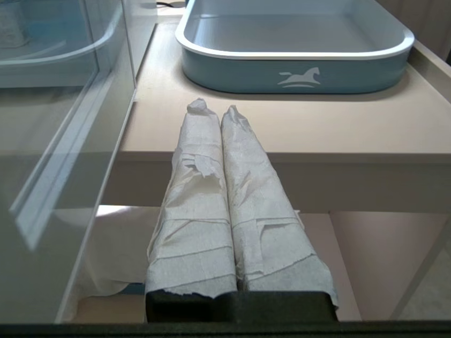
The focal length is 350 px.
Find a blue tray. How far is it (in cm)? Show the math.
Pixel: (295, 67)
Edges: (176, 38), (414, 38)
Size in pixels = 414 − 176 = 238 px
Physical size ≈ 34.2 cm
Distance = focal length × physical size / size in pixels = 350 × 34.2 / 238 = 50.3 cm
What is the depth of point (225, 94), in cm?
50.3
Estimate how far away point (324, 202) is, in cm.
44.5
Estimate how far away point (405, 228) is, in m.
0.57
